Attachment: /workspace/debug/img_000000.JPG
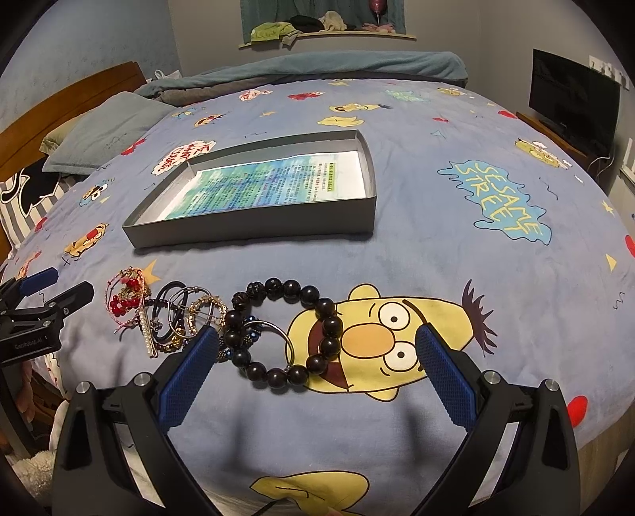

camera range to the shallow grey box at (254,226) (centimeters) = 21.5
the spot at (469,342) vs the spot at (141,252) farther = spot at (141,252)
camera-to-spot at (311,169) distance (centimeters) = 31.2
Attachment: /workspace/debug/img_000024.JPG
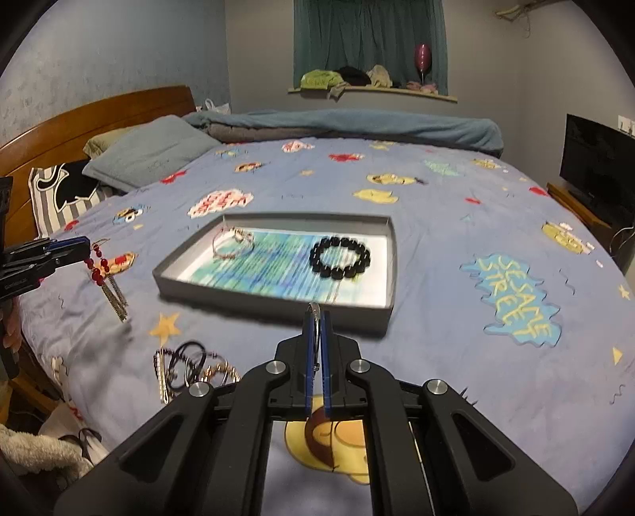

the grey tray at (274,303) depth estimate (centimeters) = 22.6
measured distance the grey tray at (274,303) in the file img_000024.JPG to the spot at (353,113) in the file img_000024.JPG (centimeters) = 120.7
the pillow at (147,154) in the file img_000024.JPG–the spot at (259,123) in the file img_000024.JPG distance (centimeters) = 63.5
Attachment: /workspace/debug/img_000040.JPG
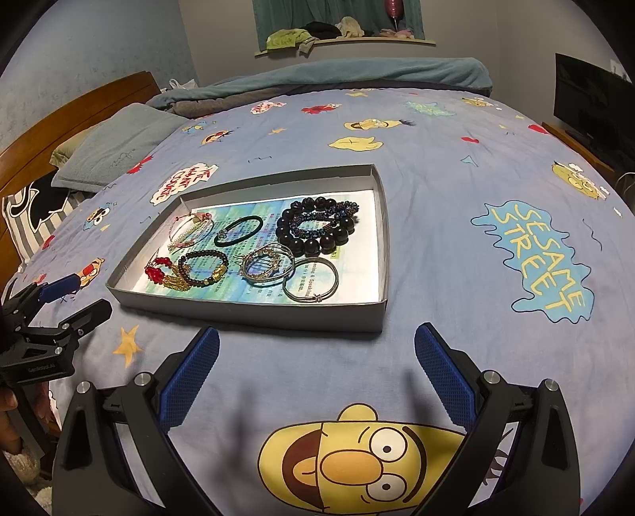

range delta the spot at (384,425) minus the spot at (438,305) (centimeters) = -4.2
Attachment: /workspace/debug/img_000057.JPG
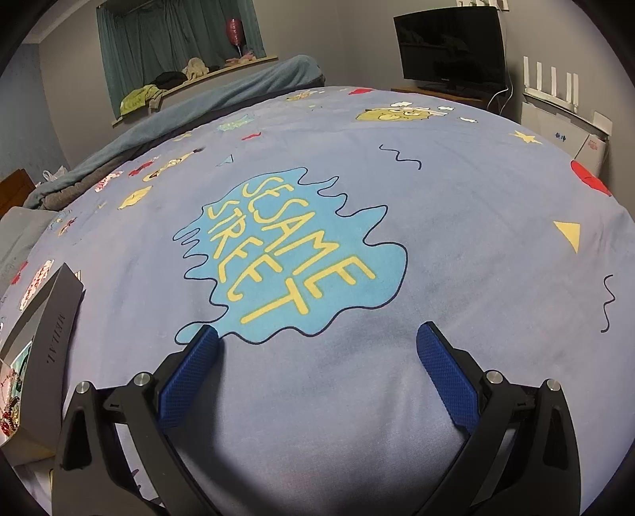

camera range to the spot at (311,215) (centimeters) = 15.8
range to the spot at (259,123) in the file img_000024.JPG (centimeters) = 117.9
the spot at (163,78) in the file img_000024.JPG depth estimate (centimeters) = 117.6
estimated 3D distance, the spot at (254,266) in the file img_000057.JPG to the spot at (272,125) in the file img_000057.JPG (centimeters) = 39.0
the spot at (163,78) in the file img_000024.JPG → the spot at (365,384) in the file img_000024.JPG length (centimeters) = 211.9
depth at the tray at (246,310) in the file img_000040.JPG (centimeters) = 15.8
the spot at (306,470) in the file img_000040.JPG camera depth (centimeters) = 11.0
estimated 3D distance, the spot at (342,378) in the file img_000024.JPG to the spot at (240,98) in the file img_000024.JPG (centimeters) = 280.2
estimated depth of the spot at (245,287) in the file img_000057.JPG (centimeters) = 12.9
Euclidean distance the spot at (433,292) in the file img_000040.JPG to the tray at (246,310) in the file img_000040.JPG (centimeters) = 13.8
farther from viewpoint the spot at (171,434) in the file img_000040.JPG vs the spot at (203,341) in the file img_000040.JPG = spot at (171,434) in the file img_000040.JPG
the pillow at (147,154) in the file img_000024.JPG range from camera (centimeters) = 82.9
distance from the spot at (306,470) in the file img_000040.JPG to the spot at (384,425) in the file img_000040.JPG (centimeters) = 5.7
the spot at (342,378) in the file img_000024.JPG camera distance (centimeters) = 7.6
